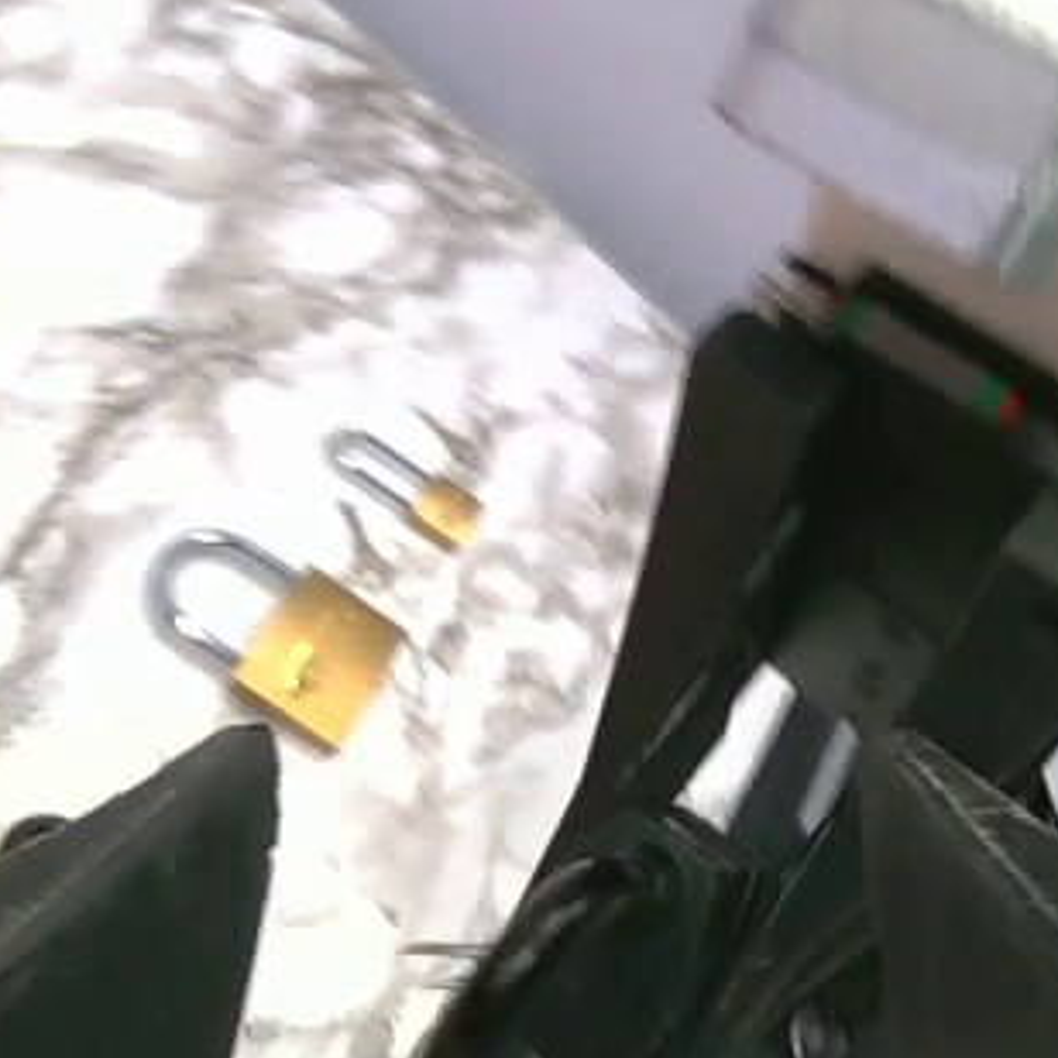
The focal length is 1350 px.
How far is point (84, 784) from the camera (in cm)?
48.1
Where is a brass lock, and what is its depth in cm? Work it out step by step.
Position in the image: (314, 664)
Opposite edges: (159, 552), (373, 695)
Apparent size = √((373 − 159)² + (695 − 552)²) = 257 px
Real size ≈ 10.4 cm
Depth = focal length × real size / apparent size = 1350 × 10.4 / 257 = 54.6 cm
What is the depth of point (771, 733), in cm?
67.3
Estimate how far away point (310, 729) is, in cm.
52.9
